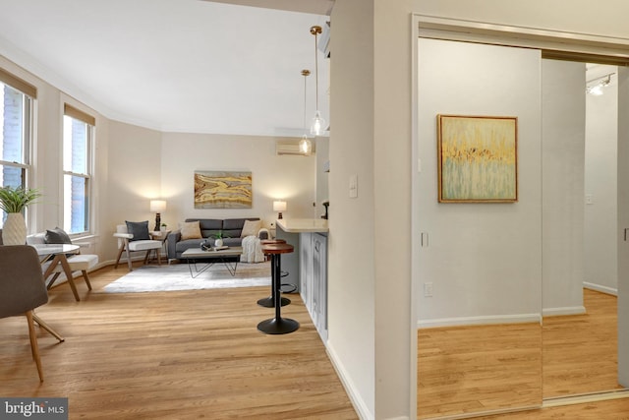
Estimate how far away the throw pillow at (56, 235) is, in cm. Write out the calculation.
Endpoints: (44, 241), (72, 241)
Physical size ≈ 31.8 cm
Apparent size = 72 - 44 = 28 px
Focal length ≈ 300 px
Depth = focal length * physical size / apparent size = 300 * 31.8 / 28 = 340.7 cm
